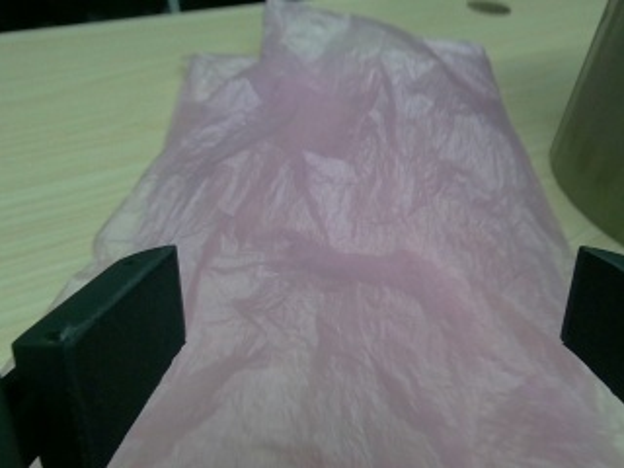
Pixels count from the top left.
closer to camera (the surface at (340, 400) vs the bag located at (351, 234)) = surface at (340, 400)
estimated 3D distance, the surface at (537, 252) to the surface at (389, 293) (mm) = 83
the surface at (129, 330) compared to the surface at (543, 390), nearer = surface at (129, 330)
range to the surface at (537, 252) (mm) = 209
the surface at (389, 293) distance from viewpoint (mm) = 191
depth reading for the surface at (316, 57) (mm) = 314
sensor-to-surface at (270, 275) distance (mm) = 195
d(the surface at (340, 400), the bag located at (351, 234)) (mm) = 85
